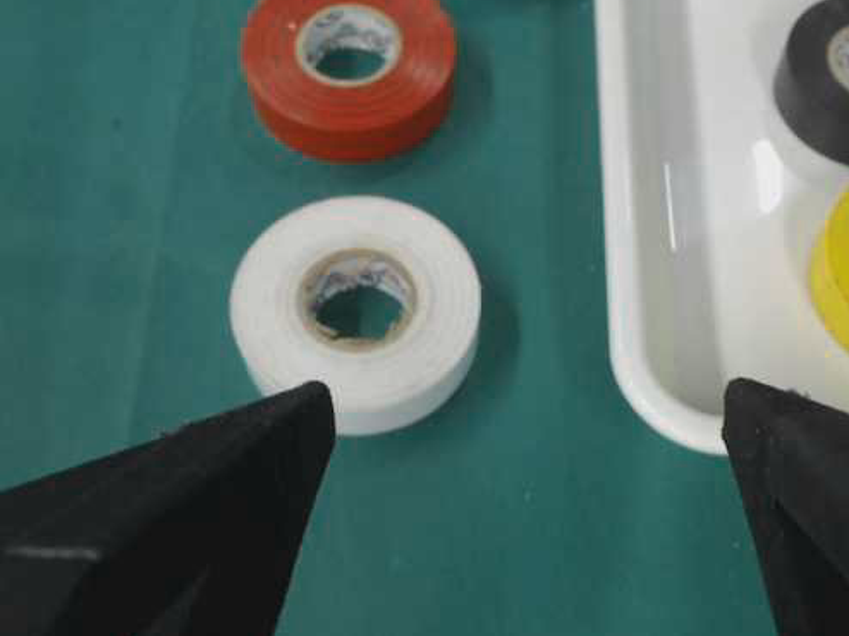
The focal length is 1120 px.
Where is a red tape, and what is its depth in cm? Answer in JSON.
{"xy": [341, 121], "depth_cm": 36.9}
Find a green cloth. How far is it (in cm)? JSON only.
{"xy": [521, 564], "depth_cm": 32.4}
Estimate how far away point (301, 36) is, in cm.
38.2
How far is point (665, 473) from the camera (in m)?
0.340
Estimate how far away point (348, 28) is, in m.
0.396
